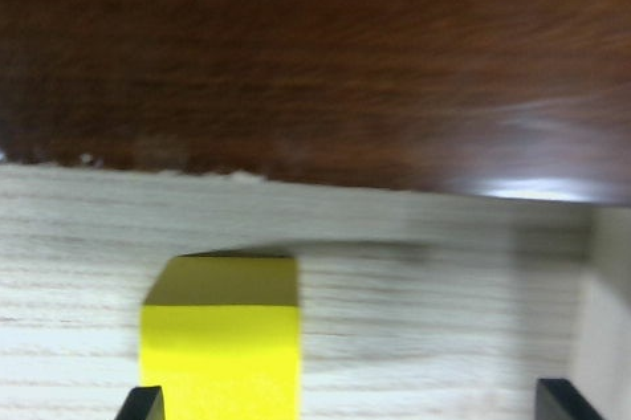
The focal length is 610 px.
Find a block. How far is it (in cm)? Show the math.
Location: (222, 368)
Edge pixels: (139, 351), (300, 351)
Size in pixels = 300 − 139 = 161 px
Physical size ≈ 4.9 cm
Depth = focal length × physical size / size in pixels = 610 × 4.9 / 161 = 18.6 cm
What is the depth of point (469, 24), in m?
0.139
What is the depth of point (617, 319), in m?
0.218
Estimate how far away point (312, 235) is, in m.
0.235
